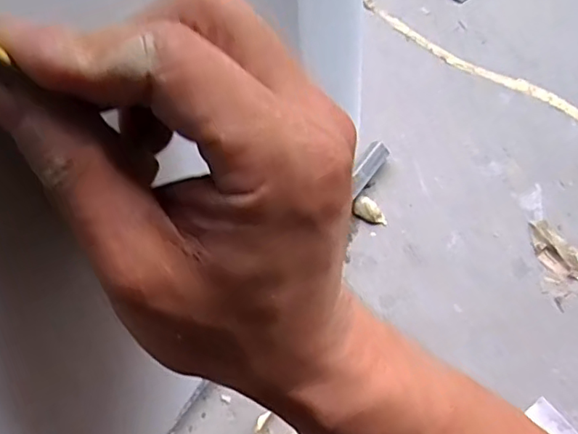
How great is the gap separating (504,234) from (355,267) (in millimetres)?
222

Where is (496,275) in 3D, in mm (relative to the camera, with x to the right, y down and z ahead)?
(290, 81, 780)

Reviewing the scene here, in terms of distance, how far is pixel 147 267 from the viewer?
0.152 m

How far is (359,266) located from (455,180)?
0.198 meters

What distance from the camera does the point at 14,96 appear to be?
14.3cm

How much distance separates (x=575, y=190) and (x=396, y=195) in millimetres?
271

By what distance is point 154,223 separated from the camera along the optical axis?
0.504 feet

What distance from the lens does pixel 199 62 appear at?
0.136 metres

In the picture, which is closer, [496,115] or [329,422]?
[329,422]

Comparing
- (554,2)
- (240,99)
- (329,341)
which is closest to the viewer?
(240,99)

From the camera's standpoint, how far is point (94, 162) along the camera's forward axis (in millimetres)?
149

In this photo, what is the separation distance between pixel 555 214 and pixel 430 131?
0.223m

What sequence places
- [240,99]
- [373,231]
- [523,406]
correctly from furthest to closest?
1. [373,231]
2. [523,406]
3. [240,99]

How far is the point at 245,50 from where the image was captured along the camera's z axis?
154 millimetres

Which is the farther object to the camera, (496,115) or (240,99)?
(496,115)

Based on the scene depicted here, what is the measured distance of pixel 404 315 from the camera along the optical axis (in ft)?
2.531

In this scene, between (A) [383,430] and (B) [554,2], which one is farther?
(B) [554,2]

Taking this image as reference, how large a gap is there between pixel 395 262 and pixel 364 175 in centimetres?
13.3

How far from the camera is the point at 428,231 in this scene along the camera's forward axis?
813mm

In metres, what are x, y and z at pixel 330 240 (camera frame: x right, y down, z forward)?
(0.011, 0.006, 0.156)

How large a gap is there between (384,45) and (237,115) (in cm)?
83.0

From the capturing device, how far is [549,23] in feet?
3.132

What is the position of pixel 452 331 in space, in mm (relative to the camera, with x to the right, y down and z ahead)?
(220, 154, 754)
